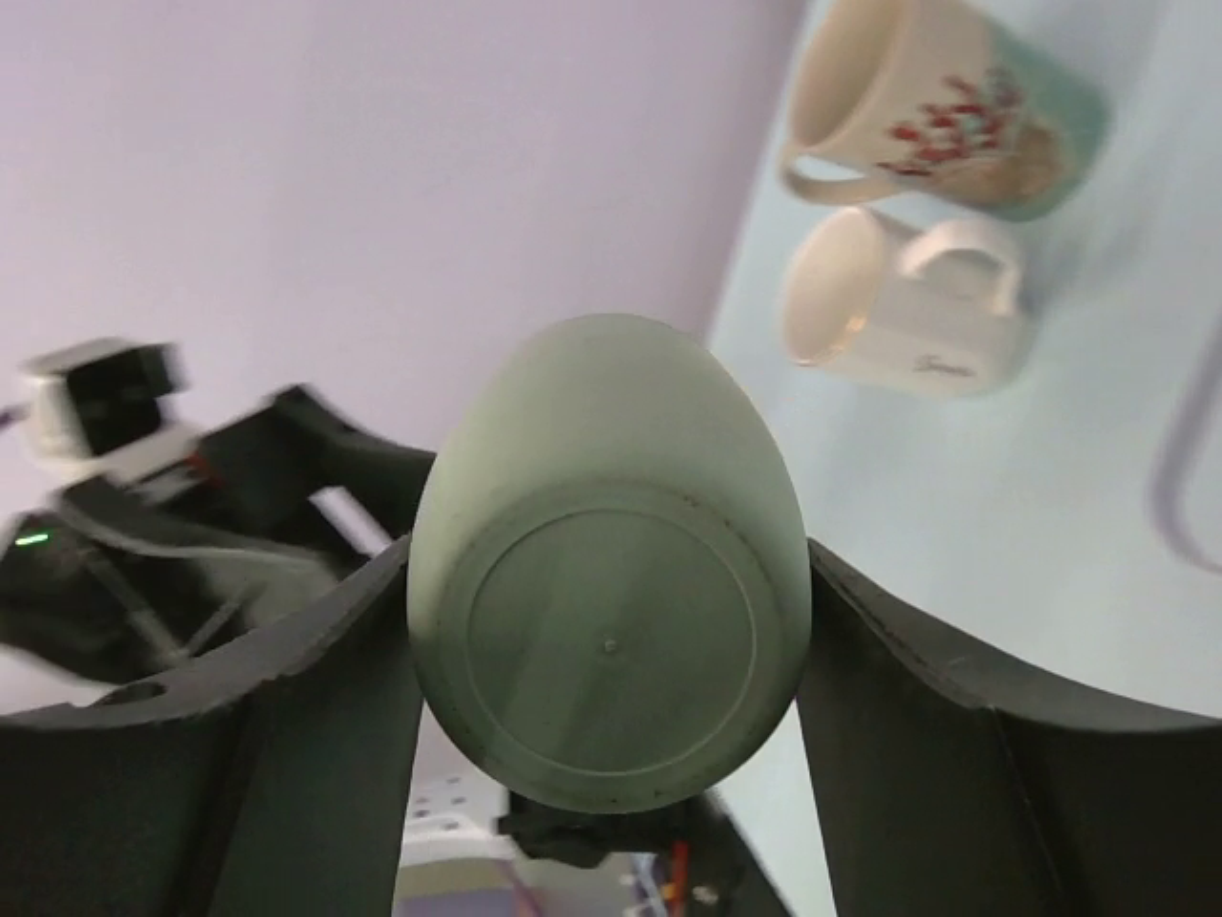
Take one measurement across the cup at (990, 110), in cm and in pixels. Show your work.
Real size ≈ 16.0 cm
Edge pixels: (792, 93), (1108, 121)
Size in the image = √((1108 - 792)² + (121 - 93)²) = 317 px
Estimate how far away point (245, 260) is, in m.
0.694
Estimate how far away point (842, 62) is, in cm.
39.8
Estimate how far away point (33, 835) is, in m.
0.047
